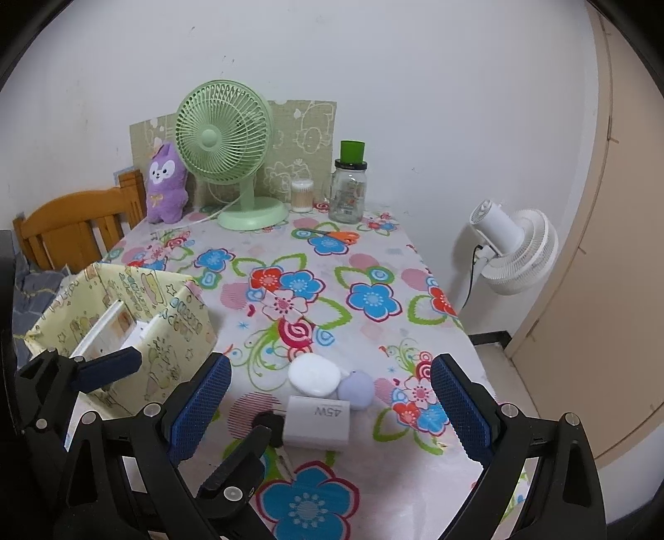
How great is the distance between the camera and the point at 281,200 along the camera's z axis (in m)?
0.680

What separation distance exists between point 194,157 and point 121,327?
0.339m

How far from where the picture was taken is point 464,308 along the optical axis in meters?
1.015

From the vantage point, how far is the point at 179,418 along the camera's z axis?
0.213ft

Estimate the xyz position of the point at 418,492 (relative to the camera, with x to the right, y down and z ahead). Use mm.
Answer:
(79, 186, 162)

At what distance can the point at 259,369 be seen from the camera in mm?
267

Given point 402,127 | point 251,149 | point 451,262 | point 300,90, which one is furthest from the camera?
point 451,262

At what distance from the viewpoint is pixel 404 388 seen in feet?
0.845

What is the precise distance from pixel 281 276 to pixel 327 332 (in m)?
0.138

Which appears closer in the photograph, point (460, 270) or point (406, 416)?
point (406, 416)

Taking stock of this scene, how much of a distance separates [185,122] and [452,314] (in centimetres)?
58.3

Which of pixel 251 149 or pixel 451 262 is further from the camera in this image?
pixel 451 262

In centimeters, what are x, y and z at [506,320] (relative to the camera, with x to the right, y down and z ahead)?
(93.1, 18.9, 110.4)

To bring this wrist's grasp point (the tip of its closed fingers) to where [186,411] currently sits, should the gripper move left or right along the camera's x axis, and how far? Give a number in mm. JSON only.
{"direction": "left", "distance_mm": 50}

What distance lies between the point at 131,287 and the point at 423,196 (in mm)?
743

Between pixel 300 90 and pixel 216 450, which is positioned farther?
pixel 300 90

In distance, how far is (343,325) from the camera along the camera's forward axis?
0.329 m

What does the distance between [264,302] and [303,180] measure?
1.253ft

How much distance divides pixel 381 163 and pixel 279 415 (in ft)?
2.111

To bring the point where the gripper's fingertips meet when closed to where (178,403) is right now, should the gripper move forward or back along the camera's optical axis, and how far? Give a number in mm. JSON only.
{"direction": "back", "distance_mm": 57}

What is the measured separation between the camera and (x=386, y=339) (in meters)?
0.312

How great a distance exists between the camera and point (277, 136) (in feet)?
1.865

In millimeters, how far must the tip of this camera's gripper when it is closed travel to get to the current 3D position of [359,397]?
136

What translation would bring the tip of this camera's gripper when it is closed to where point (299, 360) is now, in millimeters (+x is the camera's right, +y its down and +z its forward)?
(-33, 43, 131)

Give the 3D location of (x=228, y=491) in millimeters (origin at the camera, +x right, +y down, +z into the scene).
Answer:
(-38, 77, 66)

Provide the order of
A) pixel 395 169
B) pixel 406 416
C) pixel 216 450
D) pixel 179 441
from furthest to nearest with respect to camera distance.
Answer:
pixel 395 169
pixel 406 416
pixel 216 450
pixel 179 441

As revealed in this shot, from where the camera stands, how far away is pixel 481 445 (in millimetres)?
58
